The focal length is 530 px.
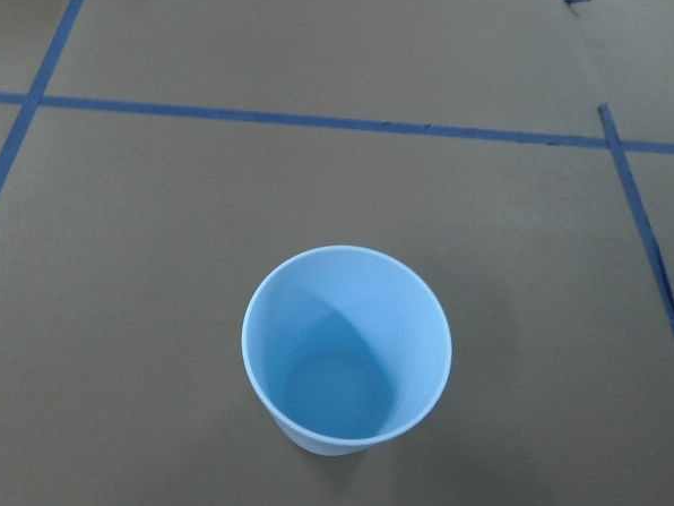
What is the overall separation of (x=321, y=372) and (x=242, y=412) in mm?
43

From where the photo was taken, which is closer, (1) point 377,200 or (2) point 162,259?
(2) point 162,259

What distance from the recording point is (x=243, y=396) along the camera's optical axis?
26.4 centimetres

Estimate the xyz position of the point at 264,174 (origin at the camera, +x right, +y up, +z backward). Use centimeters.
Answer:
(-4.6, 5.0, -33.5)

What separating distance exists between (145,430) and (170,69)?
0.250 meters

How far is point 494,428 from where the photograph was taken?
26.6 centimetres

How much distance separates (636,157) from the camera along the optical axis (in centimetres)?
37.1

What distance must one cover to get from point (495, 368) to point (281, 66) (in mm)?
258

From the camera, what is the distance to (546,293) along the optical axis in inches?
12.17

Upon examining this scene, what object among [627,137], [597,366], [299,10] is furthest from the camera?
[299,10]

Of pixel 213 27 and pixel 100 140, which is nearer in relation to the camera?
pixel 100 140

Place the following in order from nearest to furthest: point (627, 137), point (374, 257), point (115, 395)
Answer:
point (374, 257), point (115, 395), point (627, 137)

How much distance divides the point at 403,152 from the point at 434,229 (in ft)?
0.207

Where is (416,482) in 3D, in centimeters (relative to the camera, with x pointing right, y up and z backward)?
(3.8, -10.9, -24.9)

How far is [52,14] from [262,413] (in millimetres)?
342

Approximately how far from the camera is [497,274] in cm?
31.2

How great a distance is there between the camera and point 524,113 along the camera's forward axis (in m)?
0.384

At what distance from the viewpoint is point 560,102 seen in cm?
39.3

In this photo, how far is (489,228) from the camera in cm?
32.9

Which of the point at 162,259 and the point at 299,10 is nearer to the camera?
the point at 162,259

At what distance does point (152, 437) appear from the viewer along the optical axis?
25.0 centimetres

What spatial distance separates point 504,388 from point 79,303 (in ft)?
0.755

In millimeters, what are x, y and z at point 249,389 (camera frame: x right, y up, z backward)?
(-44, -69, -266)
